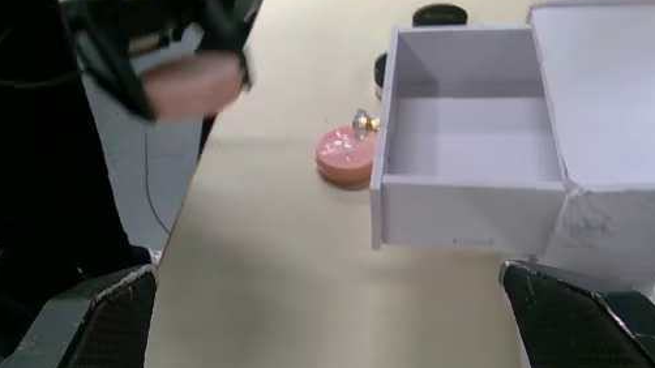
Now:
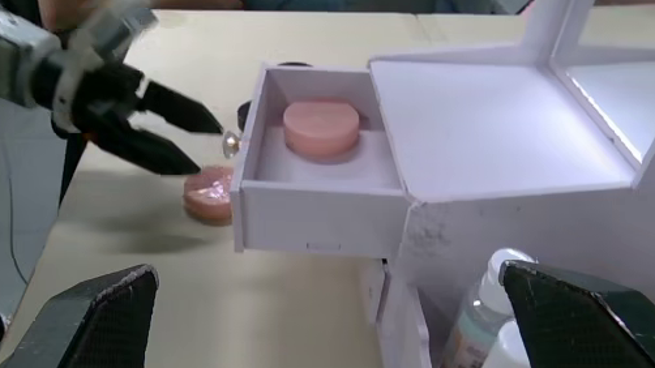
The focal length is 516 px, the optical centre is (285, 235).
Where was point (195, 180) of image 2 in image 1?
[326, 140]
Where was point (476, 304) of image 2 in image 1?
hidden
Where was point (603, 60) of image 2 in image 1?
out of view
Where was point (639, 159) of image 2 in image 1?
out of view
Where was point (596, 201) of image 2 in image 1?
out of view
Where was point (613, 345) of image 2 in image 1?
on the gripper
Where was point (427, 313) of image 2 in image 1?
hidden
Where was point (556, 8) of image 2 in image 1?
out of view
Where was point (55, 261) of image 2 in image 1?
[193, 223]
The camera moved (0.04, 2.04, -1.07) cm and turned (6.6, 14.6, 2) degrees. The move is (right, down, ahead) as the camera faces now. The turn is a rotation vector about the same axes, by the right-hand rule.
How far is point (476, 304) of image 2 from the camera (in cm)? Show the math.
In image 1: hidden, so can't triangulate
Depth by eye ≈ 24.1 cm
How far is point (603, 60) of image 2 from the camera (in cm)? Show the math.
In image 1: out of view, so can't triangulate
Depth by eye ≈ 32.7 cm
